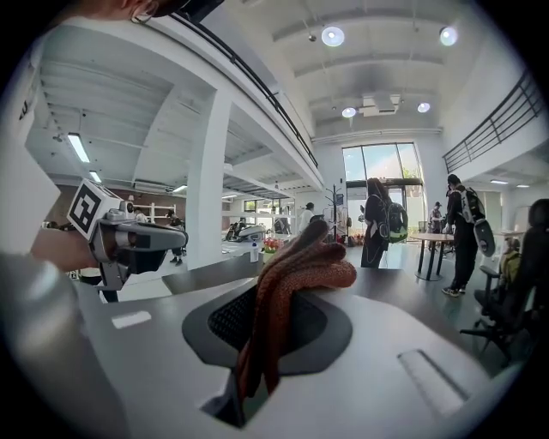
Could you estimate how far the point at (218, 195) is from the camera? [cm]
102.8 cm
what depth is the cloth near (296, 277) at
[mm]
77 mm
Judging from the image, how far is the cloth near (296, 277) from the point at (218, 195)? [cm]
108.3 cm
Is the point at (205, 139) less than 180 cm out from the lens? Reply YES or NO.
YES
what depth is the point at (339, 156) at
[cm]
490.5 cm
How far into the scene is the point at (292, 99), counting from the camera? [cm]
335.9 cm
